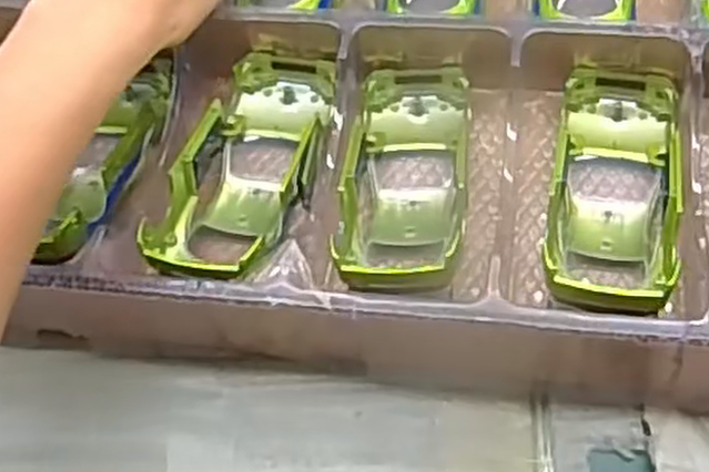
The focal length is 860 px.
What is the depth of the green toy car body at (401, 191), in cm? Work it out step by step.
Edge pixels: (415, 70), (391, 289)
Actual size ≈ 10.0 cm
Size in the image = √((415 − 391)² + (289 − 70)²) = 220 px
Depth = focal length × actual size ÷ size in the image = 860 × 10.0 ÷ 220 = 39.1 cm
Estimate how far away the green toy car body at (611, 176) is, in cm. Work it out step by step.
Edge pixels: (624, 72), (604, 311)
Actual size ≈ 10.4 cm
Size in the image = √((624 − 604)² + (311 − 72)²) = 240 px
Depth = focal length × actual size ÷ size in the image = 860 × 10.4 ÷ 240 = 37.3 cm
